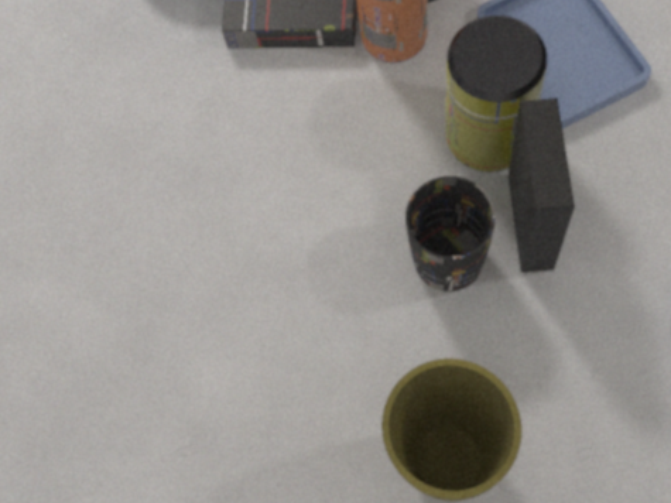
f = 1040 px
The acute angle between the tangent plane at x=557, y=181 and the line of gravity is 90°.
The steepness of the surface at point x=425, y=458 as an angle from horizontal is 1°.
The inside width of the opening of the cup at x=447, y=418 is 7 cm.
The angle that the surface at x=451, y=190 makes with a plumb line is 2°.
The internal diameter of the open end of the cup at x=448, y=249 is 6 cm.
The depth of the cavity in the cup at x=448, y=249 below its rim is 8 cm.
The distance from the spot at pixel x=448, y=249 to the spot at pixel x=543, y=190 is 13 cm.
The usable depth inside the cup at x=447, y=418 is 12 cm.
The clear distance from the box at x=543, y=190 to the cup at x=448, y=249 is 2 cm.
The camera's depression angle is 70°.
